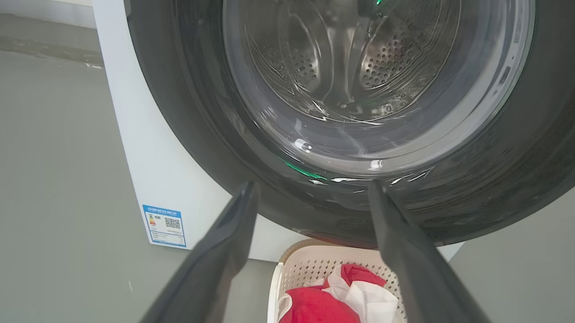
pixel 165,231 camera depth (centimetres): 59.0
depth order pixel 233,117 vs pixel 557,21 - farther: pixel 233,117
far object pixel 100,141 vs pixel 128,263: pixel 100,141
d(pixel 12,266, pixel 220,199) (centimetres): 42.8
